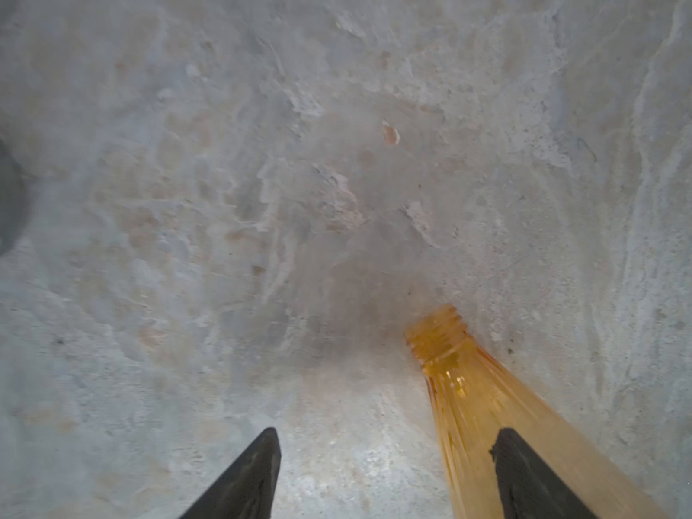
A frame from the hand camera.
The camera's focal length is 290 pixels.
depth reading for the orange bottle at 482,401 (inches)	6
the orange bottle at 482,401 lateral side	right
